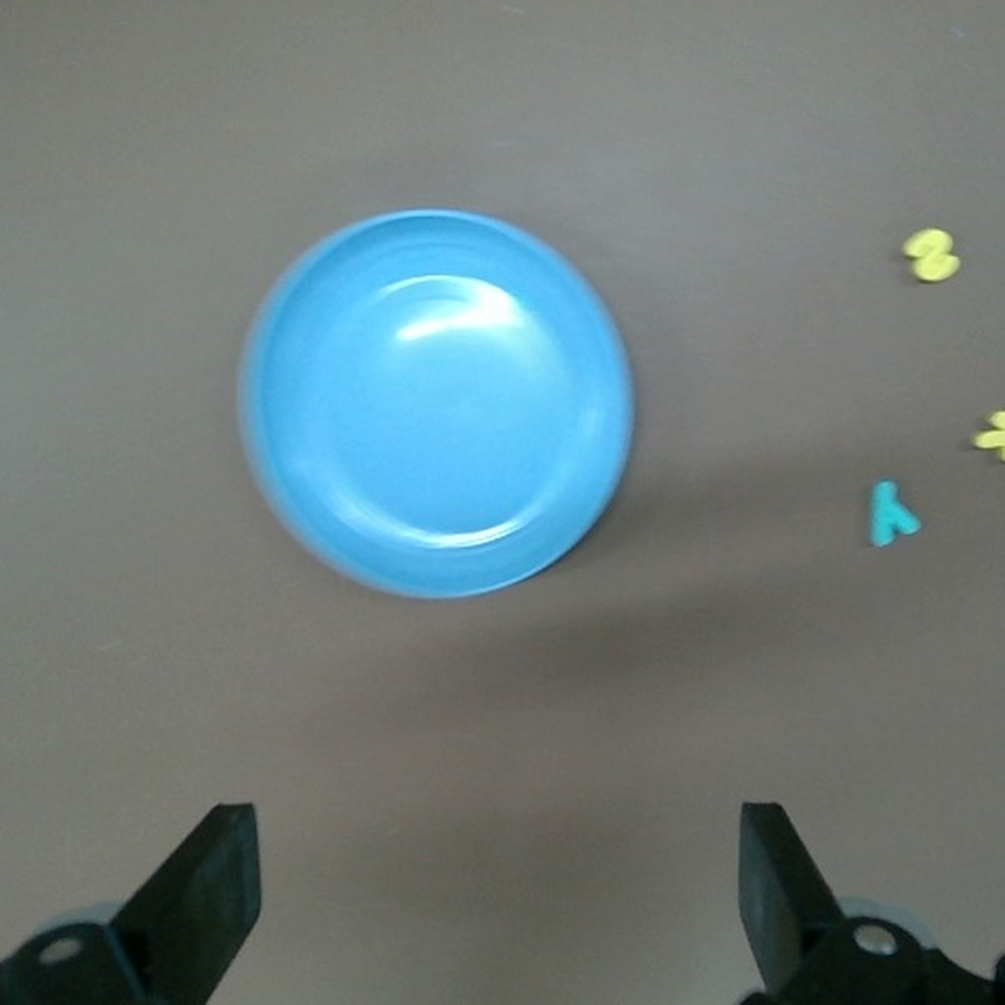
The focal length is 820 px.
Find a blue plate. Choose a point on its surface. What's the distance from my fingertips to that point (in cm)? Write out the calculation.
Where the fingertips would meet: at (502, 821), depth ≈ 16.4 cm
Blue plate: at (436, 390), depth ≈ 43.2 cm
Ahead = object depth − fingertip depth = 43.2 − 16.4 = 26.8 cm
Right of the fingertips ≈ -5.2 cm
Down from the fingertips ≈ -12.8 cm
Straight-line distance = √(ahead² + right² + down²) = √(26.8² + (-5.2)² + (-12.8)²) = 30.2 cm
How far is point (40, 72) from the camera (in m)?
0.42
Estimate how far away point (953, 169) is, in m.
0.40
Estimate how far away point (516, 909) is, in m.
0.50
